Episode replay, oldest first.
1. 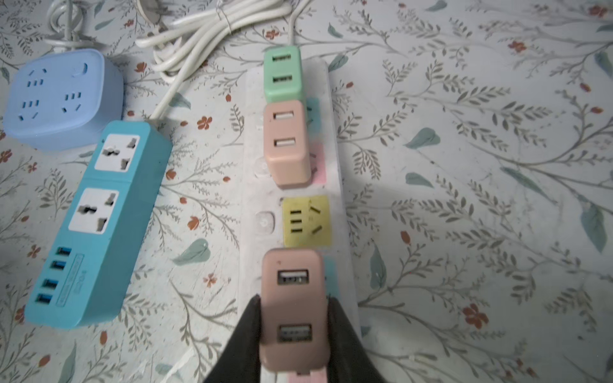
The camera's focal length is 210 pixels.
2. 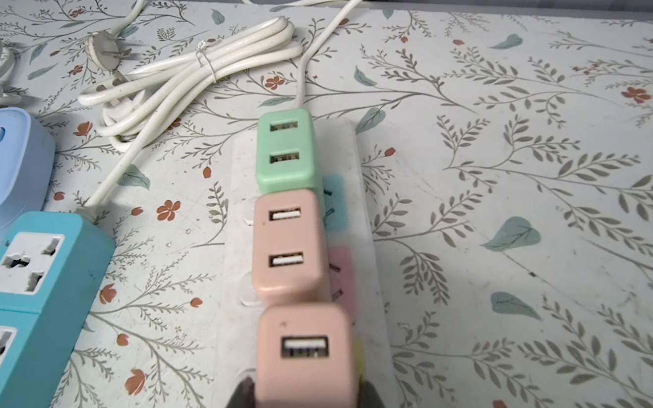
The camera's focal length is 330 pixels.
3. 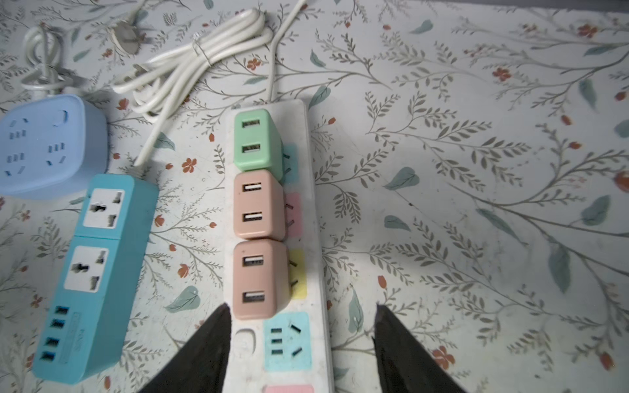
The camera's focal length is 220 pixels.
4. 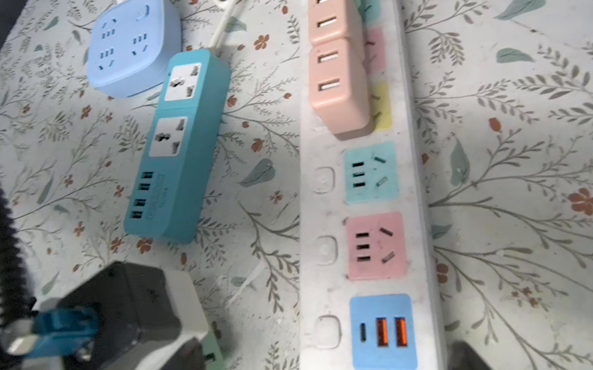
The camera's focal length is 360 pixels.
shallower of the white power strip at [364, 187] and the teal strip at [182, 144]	white power strip
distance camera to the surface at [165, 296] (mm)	151
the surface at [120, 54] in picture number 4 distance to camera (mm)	373
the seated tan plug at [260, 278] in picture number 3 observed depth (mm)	124
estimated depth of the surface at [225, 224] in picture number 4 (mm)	296
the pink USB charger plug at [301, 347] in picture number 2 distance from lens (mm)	90
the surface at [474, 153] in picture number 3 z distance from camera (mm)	202
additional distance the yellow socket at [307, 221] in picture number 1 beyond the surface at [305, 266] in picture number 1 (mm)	66
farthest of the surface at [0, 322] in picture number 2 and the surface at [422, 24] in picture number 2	surface at [422, 24] in picture number 2
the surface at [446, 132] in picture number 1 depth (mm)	196
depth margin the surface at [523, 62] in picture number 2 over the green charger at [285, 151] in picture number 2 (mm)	126
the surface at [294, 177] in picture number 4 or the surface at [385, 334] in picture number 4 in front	surface at [385, 334] in picture number 4
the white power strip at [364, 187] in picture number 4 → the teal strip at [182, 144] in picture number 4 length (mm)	160
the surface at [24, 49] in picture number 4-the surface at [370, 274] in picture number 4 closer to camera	surface at [370, 274] in picture number 4
